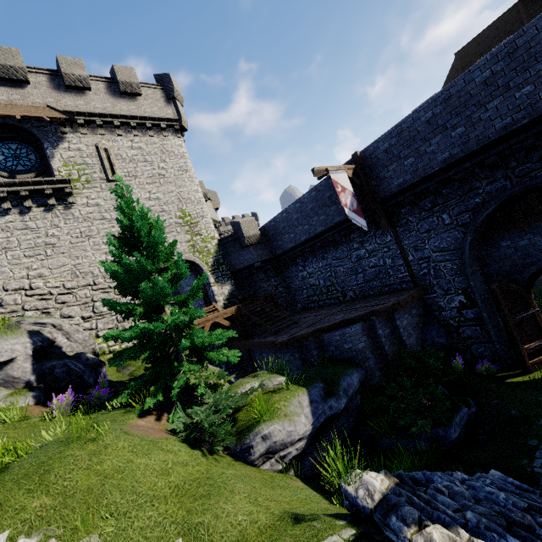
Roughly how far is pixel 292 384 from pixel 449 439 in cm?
445

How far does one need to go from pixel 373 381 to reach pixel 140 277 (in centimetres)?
965

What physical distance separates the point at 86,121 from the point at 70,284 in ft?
34.0

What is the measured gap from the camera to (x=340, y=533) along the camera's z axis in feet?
12.9

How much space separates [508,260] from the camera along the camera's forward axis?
10.8 metres

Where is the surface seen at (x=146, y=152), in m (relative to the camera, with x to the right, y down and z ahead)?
(-8.51, -8.04, 18.45)

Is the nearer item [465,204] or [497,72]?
[497,72]

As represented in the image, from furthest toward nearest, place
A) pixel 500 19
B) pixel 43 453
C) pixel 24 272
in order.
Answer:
pixel 500 19, pixel 24 272, pixel 43 453

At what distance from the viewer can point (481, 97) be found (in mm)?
9133

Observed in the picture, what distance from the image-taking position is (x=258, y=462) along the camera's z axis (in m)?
6.37

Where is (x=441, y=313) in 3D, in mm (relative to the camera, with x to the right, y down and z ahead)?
(7822, 1960, 12422)

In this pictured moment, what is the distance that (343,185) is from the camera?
11398 millimetres

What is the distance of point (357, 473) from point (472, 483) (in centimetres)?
256

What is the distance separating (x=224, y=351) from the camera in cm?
958

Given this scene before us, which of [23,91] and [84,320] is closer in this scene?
[84,320]

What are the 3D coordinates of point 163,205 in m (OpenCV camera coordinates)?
(-7.25, -4.40, 18.19)

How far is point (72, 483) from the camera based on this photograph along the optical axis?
4.32 metres

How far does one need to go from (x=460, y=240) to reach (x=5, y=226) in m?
21.3

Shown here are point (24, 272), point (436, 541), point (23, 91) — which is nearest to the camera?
point (436, 541)

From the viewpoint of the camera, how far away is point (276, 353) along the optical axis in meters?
13.7

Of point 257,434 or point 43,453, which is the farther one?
point 257,434

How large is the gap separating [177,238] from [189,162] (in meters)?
6.24

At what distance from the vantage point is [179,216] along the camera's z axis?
733 inches
